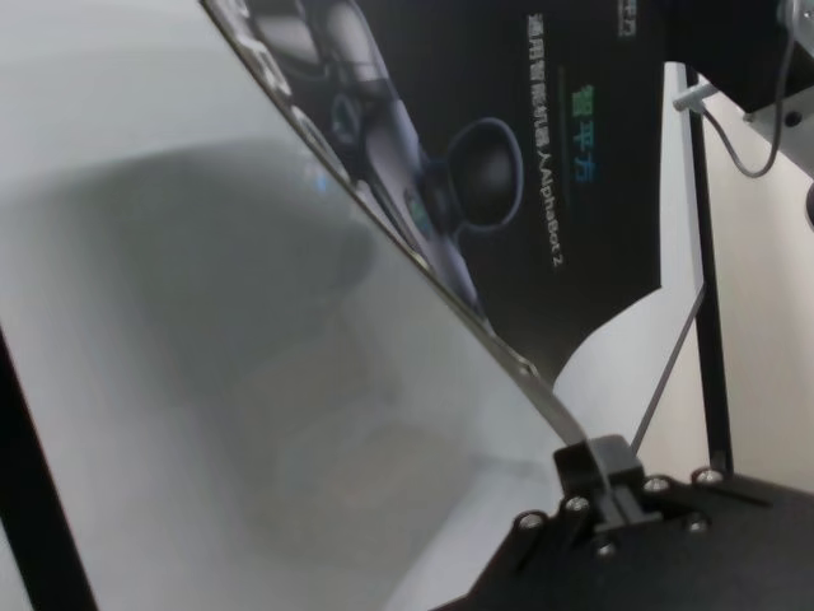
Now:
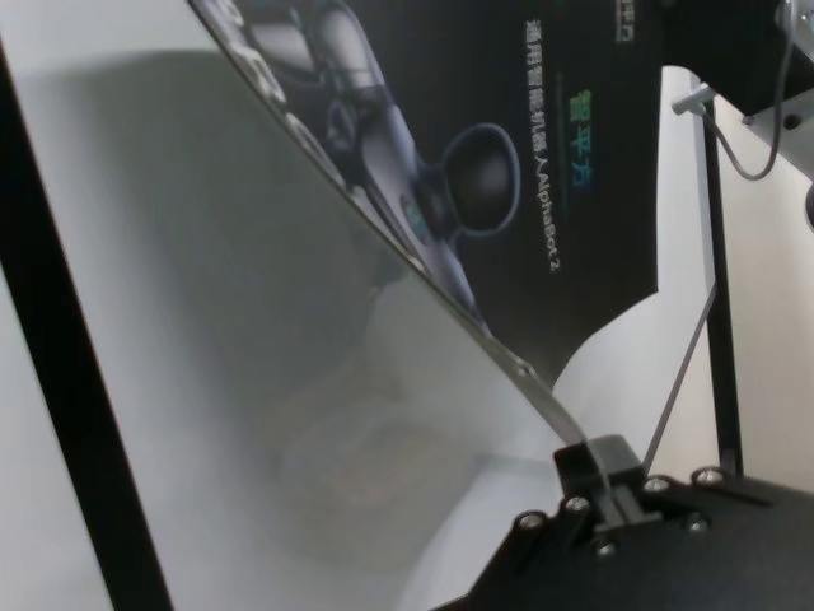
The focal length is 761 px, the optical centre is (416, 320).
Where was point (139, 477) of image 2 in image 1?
[60, 479]
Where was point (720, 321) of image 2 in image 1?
[709, 322]
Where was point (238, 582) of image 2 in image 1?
[168, 581]
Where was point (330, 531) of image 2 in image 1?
[270, 531]
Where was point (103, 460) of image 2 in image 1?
[21, 461]
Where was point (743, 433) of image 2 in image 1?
[733, 433]
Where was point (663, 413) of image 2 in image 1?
[645, 413]
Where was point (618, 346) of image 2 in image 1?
[597, 347]
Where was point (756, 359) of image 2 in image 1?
[745, 360]
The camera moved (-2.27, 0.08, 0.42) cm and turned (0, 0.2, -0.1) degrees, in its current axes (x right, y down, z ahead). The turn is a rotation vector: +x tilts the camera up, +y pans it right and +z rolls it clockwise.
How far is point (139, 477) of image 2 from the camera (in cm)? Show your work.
Same point in image 1: (60, 479)
Lens distortion: small
Without the rotation = (60, 479) rotated by (0, -0.2, 0.1) degrees = (56, 479)
Shift in x = 56 - 139 = -83 px
Pixels from centre = 56 - 416 = -360 px
Depth = (focal length · move right - pixels from centre · move ahead) / shift = (761 · (-2.27) - (-360) · 0.42) / (-83) = (-1727.47 - (-151.2)) / (-83) = -1576.27 / (-83) = 19.0 cm
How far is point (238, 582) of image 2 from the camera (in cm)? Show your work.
Same point in image 1: (168, 581)
Lens distortion: small
Without the rotation = (168, 581) rotated by (0, -0.2, 0.1) degrees = (165, 581)
Shift in x = 165 - 238 = -73 px
Pixels from centre = 165 - 416 = -251 px
Depth = (focal length · move right - pixels from centre · move ahead) / shift = (761 · (-2.27) - (-251) · 0.42) / (-73) = (-1727.47 - (-105.42)) / (-73) = -1622.05 / (-73) = 22.2 cm
